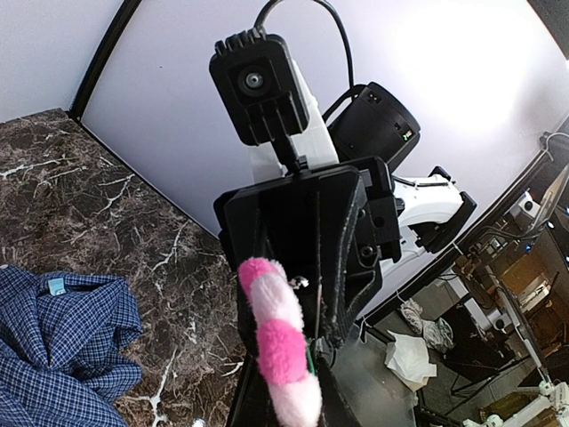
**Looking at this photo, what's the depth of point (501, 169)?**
24.1 inches

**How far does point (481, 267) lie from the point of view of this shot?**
26.3 inches

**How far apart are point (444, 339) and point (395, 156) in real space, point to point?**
152.2 inches

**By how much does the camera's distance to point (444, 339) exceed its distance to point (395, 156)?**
115.5 inches

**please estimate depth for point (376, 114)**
8.3 inches

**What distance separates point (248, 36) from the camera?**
4.7 inches

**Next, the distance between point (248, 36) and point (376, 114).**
5.0 inches

